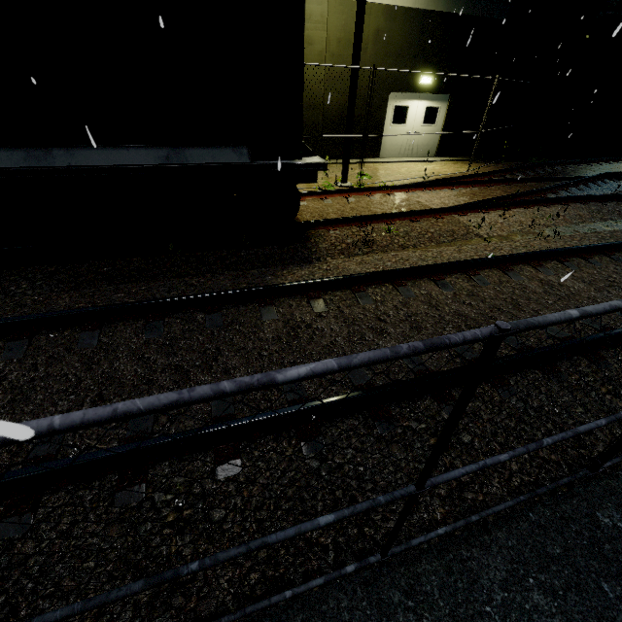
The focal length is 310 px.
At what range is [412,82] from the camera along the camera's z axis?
12719 millimetres

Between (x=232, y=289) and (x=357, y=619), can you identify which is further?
(x=232, y=289)

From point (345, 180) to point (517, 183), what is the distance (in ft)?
19.8

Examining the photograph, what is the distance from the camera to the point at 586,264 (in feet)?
19.3

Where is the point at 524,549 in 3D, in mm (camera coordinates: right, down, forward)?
(1590, 1779, 2318)

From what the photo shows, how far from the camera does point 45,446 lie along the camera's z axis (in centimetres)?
261

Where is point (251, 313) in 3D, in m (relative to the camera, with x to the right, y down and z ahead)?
(-0.82, 0.03, 4.25)

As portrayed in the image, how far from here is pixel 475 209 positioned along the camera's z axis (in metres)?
8.05

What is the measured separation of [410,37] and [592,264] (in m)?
11.3

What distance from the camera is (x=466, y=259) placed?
211 inches

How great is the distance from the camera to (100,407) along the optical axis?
2.18 feet

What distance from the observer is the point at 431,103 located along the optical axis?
13516 mm

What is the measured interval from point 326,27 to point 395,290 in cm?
1080

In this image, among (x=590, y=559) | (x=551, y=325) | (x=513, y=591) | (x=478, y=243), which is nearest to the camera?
(x=551, y=325)

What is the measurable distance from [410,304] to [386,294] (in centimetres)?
39

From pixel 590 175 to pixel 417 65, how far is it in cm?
805

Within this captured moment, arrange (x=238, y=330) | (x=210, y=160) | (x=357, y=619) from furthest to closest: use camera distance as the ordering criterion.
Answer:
(x=210, y=160) > (x=238, y=330) > (x=357, y=619)

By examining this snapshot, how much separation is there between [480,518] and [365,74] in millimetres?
14496

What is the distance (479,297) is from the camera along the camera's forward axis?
15.8 ft

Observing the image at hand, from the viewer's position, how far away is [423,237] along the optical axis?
684 centimetres

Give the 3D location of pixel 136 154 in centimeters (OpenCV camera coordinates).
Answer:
(-263, -236, 468)

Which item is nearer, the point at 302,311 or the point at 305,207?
the point at 302,311

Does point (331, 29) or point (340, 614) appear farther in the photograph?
point (331, 29)
